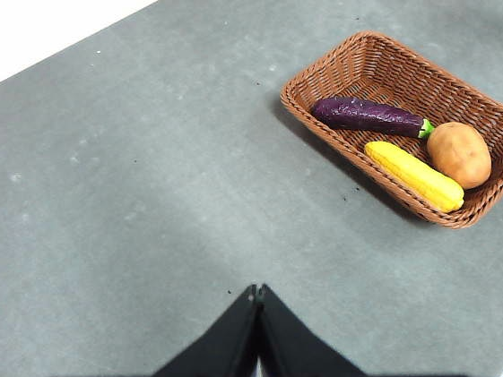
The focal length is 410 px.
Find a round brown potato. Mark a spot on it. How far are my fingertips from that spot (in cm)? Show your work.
Where the fingertips would meet: pixel (257, 297), depth ≈ 13.3 cm
Round brown potato: pixel (458, 153), depth ≈ 49.2 cm
Ahead = object depth − fingertip depth = 49.2 − 13.3 = 35.9 cm
Right of the fingertips ≈ 24.1 cm
Down from the fingertips ≈ -10.2 cm
Straight-line distance = √(ahead² + right² + down²) = √(35.9² + 24.1² + (-10.2)²) = 44.4 cm
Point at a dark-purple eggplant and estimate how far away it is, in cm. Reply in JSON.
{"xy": [368, 115], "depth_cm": 55.4}
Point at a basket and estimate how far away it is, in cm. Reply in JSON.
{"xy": [385, 63], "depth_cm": 59.9}
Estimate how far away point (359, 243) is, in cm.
50.4
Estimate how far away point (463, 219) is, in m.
0.45
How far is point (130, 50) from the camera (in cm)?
69.9
